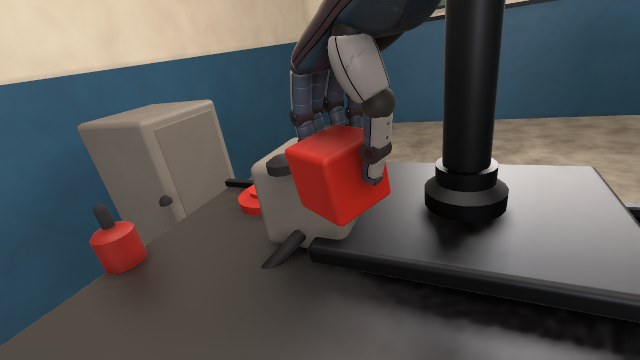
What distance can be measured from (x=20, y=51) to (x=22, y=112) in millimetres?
343

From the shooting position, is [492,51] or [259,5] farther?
[259,5]

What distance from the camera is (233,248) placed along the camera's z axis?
2.579 feet

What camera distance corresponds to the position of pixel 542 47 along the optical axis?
3.596 meters

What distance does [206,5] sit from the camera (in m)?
2.871

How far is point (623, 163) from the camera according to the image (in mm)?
2569

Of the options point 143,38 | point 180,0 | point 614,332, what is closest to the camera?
point 614,332

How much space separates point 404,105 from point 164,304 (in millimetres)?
4427

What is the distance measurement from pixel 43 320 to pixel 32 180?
156.5 centimetres

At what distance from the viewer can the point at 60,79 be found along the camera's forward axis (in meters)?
1.850

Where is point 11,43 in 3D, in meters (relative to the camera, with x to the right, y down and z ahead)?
(-1.694, -0.749, 1.667)

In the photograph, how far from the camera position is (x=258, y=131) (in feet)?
11.915

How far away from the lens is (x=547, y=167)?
825 millimetres

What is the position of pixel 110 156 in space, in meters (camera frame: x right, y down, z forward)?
(-1.109, -0.124, 1.608)

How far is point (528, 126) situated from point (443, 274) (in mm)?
3997

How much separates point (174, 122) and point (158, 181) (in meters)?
0.310

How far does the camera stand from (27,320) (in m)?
1.763

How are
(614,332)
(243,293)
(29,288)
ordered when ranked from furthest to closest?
(29,288)
(243,293)
(614,332)

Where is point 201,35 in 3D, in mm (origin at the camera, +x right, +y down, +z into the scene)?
(-1107, -1349, 2835)

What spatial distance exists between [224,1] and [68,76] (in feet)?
5.803

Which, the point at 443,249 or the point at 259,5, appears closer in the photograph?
the point at 443,249

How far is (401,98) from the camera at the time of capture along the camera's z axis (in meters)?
4.508

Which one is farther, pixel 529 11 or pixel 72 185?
pixel 529 11
